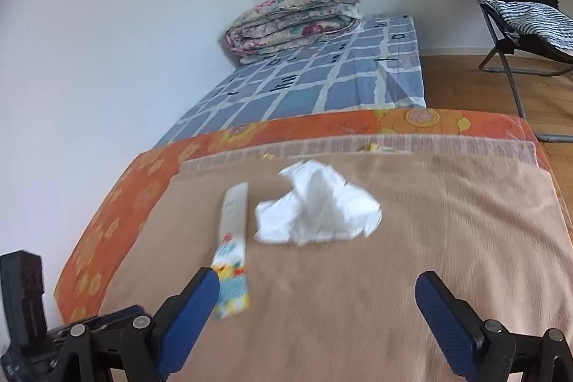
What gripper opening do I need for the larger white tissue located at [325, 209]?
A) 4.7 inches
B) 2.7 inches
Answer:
A
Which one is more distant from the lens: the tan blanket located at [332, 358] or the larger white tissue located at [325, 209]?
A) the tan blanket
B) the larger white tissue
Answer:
B
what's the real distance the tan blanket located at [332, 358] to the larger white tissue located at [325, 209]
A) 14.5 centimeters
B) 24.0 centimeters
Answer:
A
